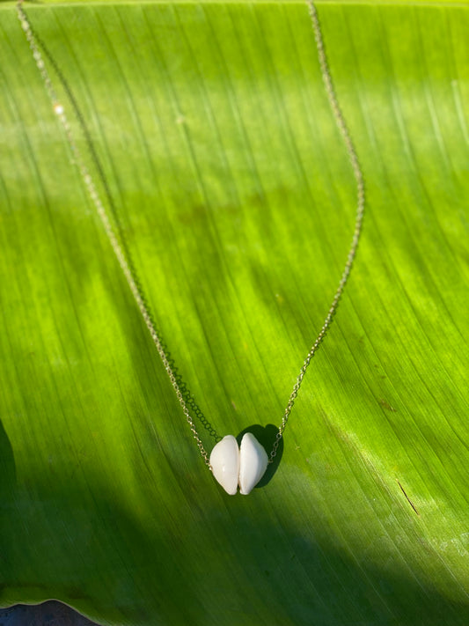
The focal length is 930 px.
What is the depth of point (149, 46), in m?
0.261
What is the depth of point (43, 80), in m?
0.255
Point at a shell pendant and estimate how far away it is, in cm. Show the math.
Position in the image: (238, 463)
Opposite edges: (230, 495), (247, 432)
Apparent span = √((247 - 230)² + (495 - 432)²) = 65 px
Actual span ≈ 1.6 cm
Distance = focal length × actual span / apparent span = 930 × 1.6 / 65 = 22.9 cm
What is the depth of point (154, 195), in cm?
26.0
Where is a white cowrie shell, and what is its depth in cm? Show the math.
Position in the image: (251, 463)
Opposite edges: (246, 495), (252, 435)
Apparent span = √((252 - 246)² + (495 - 435)²) = 60 px
Actual span ≈ 1.5 cm
Distance = focal length × actual span / apparent span = 930 × 1.5 / 60 = 23.2 cm
